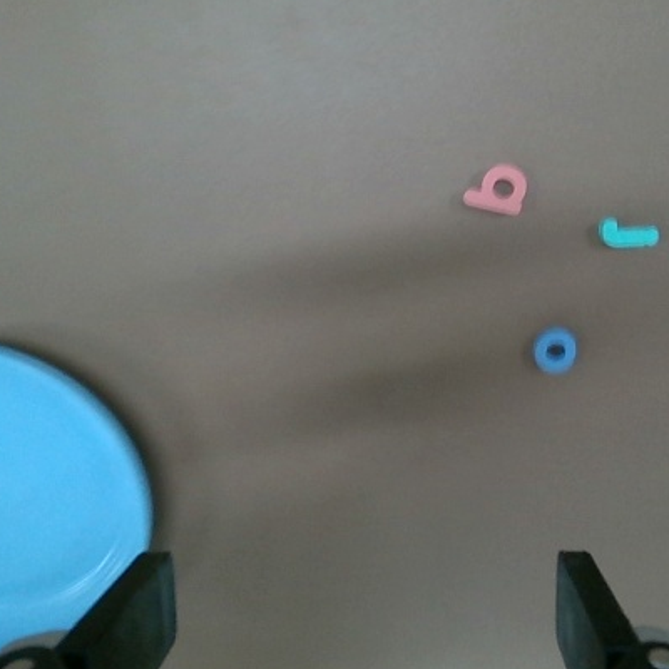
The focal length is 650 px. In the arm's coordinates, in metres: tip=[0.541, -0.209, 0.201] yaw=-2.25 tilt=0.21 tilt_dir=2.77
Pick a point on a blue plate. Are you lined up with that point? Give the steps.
Blue plate: pixel (10, 512)
Where the gripper would land: (364, 325)
Error right in the picture ≈ -0.210 m
Error up in the picture ≈ -0.101 m
Picture right, in the arm's axes = (cos(yaw), sin(yaw)) = (cos(-2.25), sin(-2.25)) = (-0.628, -0.778)
Picture up, in the arm's axes = (-sin(yaw), cos(yaw)) = (0.778, -0.628)
Move = error right · picture right + error up · picture up = -0.210 · (-0.628, -0.778) + (-0.101) · (0.778, -0.628) = (0.053, 0.227) m
Target = tip + move = (0.541, -0.209) + (0.053, 0.227) = (0.594, 0.018) m
Length of the move = √(0.053² + 0.227²) = 0.233 m
Lined up (within 0.02 m)? 0.233 ≥ 0.02, so no
